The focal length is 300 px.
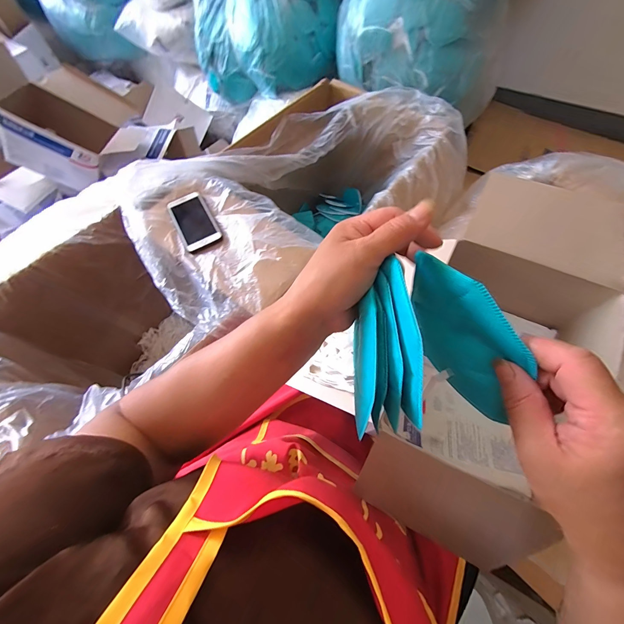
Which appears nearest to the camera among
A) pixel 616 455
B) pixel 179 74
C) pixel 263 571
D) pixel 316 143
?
pixel 616 455

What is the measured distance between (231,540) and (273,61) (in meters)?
1.44

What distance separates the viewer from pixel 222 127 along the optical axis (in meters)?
1.46

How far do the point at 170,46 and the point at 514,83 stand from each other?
1.56 meters

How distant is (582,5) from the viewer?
115.0cm

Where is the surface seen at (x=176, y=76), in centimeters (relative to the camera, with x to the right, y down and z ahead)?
(-67.2, -117.1, 148.1)

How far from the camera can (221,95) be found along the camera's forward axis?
4.306 ft

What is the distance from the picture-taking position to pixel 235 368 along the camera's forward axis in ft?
0.81

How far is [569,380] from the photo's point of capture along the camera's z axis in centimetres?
16.8

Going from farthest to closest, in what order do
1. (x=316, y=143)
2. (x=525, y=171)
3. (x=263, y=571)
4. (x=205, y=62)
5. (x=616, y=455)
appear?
(x=205, y=62)
(x=316, y=143)
(x=525, y=171)
(x=263, y=571)
(x=616, y=455)

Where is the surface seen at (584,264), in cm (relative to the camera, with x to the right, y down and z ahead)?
(32.6, -5.6, 35.6)

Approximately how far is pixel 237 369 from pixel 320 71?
1376 mm

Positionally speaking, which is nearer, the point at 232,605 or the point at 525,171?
the point at 232,605

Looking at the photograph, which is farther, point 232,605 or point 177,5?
point 177,5

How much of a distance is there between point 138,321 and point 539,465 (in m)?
1.01

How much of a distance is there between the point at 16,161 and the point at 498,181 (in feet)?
4.69

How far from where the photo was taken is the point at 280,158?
0.83 meters

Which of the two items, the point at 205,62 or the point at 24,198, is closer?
the point at 24,198

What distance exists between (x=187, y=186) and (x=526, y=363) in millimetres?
738

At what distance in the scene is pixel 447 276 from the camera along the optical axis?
0.716 ft

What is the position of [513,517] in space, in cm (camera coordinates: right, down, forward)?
(18.5, 18.9, 27.4)

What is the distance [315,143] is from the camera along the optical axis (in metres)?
0.85

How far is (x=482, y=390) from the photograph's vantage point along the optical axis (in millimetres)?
237
